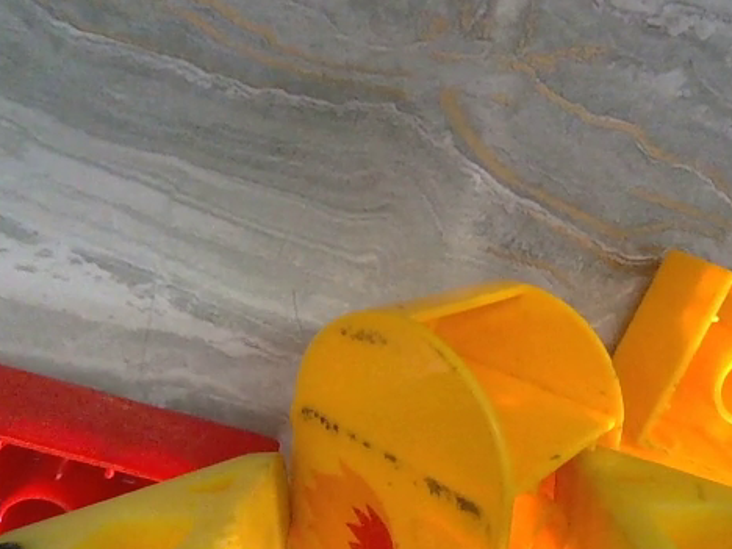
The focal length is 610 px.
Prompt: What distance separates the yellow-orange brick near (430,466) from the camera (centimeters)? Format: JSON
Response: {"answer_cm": 7.6}

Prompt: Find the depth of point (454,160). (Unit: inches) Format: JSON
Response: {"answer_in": 4.2}

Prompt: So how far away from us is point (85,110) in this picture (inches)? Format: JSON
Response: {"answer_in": 4.1}

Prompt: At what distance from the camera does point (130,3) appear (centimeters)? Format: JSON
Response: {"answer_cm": 10.0}

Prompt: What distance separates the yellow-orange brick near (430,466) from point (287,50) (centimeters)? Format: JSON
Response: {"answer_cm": 7.0}

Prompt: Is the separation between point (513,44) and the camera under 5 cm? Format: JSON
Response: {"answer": false}

